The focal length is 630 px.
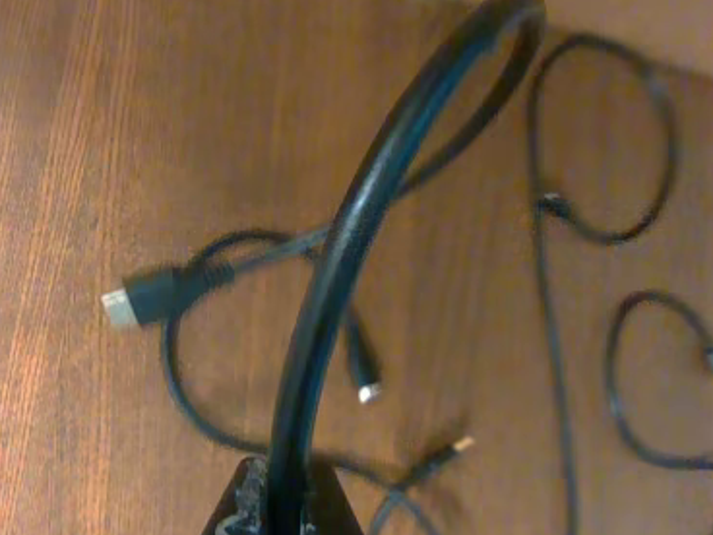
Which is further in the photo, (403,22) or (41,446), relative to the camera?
(403,22)

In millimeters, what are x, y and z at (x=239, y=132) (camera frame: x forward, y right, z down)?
(364, -69, -79)

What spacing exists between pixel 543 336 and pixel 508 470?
0.094m

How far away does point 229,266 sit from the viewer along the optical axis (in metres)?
0.349

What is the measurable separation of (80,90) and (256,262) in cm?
13.4

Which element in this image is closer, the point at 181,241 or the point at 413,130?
the point at 413,130

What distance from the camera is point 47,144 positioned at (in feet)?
1.033

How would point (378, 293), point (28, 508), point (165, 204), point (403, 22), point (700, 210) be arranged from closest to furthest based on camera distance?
point (28, 508) → point (165, 204) → point (378, 293) → point (403, 22) → point (700, 210)

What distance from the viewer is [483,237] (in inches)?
17.17

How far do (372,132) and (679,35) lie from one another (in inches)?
10.48

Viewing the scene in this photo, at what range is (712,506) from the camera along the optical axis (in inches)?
20.03

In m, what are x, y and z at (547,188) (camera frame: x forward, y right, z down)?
(0.467, 0.136, -0.057)

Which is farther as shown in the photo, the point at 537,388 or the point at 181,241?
the point at 537,388

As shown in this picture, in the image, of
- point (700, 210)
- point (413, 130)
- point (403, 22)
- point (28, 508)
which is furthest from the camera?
point (700, 210)

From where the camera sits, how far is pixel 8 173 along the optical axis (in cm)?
30.5

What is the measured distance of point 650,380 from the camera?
0.494 m

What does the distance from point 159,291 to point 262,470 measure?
26.4 cm

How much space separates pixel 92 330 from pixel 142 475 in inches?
3.17

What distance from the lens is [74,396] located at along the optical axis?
308 mm

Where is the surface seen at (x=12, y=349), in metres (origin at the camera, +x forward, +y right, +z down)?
(0.297, -0.171, 0.041)

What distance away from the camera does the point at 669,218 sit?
20.57 inches

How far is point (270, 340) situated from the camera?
360 mm
